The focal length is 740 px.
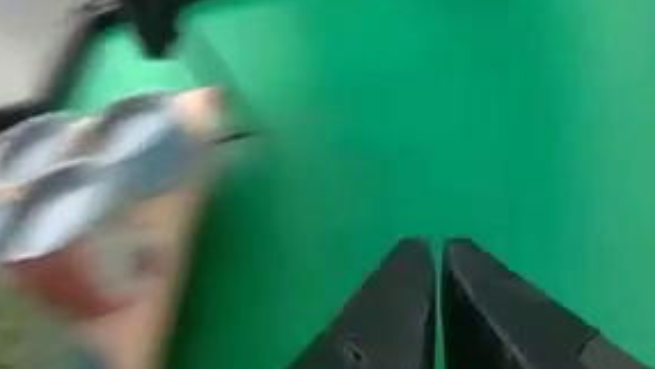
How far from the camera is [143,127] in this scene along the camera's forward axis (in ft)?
1.465

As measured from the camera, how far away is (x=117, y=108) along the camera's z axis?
459 millimetres

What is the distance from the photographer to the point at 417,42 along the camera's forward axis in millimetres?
514

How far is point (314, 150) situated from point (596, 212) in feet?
0.621

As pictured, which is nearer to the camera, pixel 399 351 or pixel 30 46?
pixel 399 351

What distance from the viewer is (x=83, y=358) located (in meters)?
0.345

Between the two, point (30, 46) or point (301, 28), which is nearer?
point (301, 28)

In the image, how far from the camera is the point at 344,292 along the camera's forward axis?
404 mm

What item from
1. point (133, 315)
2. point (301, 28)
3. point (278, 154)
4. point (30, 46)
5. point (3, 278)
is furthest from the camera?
point (30, 46)

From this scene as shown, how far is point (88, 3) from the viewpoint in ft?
2.385

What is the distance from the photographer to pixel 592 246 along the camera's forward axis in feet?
1.176

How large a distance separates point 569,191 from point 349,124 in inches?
6.27

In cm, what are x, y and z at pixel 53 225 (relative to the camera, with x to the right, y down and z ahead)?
(-13.6, 2.0, 38.0)

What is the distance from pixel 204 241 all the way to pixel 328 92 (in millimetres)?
134

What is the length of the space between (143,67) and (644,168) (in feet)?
1.397

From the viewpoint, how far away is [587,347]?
71 mm

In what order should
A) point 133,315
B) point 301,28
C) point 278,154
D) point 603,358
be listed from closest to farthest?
point 603,358
point 133,315
point 278,154
point 301,28

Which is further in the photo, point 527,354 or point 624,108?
point 624,108

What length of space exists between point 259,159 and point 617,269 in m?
0.246

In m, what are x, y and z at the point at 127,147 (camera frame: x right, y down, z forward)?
(-0.117, -0.022, 0.443)

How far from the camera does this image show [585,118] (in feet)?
1.347

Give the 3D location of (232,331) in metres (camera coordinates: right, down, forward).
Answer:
(-0.052, 0.080, 0.418)
